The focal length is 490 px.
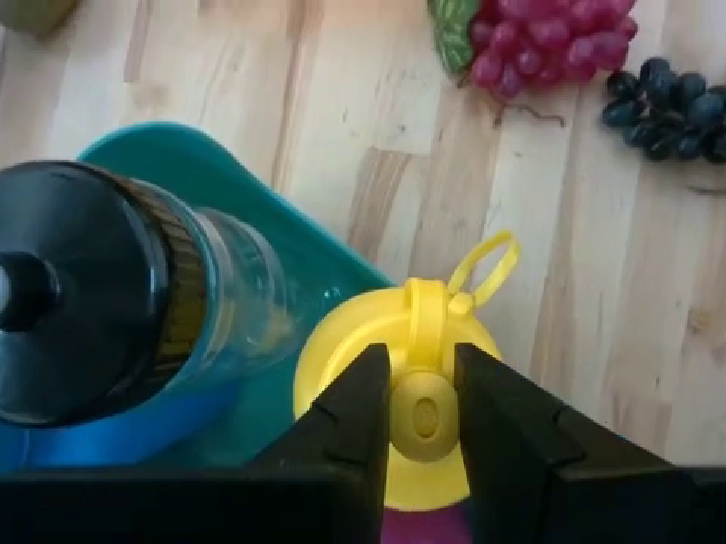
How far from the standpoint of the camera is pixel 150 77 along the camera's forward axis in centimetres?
34.2

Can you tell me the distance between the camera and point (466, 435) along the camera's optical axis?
0.091 m

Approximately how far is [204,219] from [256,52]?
0.753 ft

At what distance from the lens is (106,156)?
22.0cm

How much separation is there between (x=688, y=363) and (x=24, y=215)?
1.116 ft

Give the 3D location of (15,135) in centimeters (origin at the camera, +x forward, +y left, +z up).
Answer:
(35.1, 24.4, 9.6)

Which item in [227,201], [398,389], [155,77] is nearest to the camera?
[398,389]

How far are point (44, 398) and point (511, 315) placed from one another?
256mm

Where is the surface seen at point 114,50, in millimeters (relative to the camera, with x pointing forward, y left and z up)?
(346, 173, 155)

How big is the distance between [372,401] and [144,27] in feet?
1.190

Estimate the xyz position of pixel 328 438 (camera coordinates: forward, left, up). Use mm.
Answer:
(64, 4, -22)

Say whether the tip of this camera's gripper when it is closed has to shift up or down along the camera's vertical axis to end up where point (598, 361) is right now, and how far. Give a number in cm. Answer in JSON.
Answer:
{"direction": "down", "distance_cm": 3.6}

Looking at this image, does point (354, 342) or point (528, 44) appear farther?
point (528, 44)

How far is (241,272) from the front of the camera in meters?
0.159

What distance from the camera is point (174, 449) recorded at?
0.327 m

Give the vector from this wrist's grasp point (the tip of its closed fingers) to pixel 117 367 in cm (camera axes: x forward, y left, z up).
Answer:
(0.3, 7.0, -0.2)

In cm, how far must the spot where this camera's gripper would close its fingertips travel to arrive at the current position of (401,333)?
0.8

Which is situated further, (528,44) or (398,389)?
(528,44)

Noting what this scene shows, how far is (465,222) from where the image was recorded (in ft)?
1.029

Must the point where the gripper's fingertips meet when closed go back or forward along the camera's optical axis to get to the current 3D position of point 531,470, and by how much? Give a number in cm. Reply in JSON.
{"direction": "back", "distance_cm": 4.6}

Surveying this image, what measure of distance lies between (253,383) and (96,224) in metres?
0.228

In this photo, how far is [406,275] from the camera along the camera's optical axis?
31.6 cm

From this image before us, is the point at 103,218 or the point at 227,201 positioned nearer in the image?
the point at 103,218

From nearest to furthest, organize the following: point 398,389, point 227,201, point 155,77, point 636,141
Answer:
point 398,389 < point 227,201 < point 636,141 < point 155,77

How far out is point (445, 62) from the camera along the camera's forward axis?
315 mm

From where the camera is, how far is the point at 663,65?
277 millimetres

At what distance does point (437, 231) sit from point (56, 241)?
23.6 centimetres
